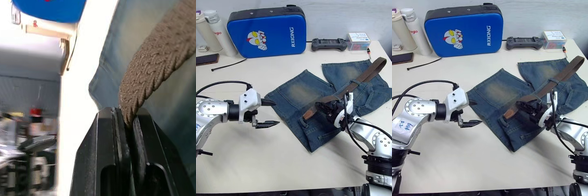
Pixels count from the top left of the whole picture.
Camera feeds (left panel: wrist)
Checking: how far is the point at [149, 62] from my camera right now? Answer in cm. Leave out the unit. 6.7
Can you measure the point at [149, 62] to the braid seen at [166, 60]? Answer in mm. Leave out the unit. 7
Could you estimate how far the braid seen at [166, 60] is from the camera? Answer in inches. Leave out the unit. 2.4
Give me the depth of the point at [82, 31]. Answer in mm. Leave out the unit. 505
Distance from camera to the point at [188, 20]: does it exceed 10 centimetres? no
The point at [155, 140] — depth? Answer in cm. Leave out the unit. 6.1
